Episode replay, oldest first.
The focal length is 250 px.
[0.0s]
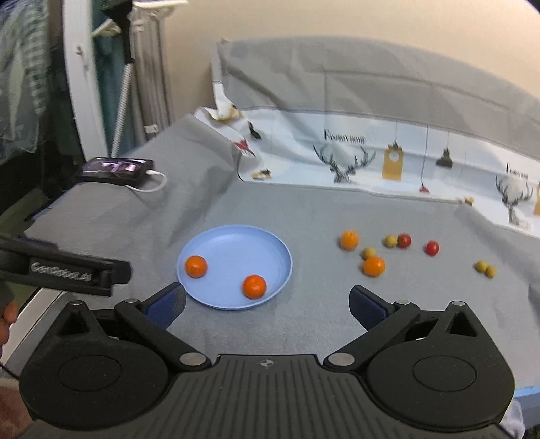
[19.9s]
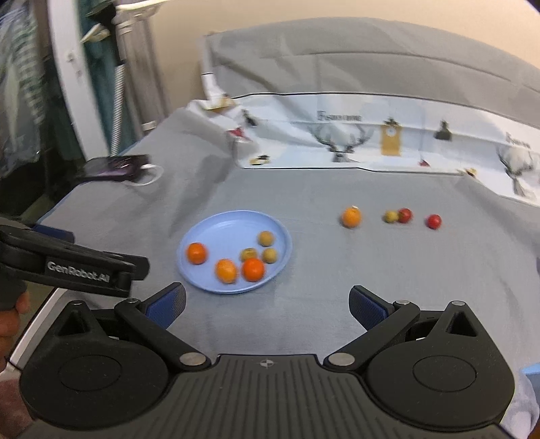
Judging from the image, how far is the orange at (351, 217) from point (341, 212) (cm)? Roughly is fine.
5
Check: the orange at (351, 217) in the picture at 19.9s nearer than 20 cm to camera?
no
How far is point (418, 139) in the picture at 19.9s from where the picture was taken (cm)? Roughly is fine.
61
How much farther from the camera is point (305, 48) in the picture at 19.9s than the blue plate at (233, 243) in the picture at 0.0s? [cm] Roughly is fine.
11
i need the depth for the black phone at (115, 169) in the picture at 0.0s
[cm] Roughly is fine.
39
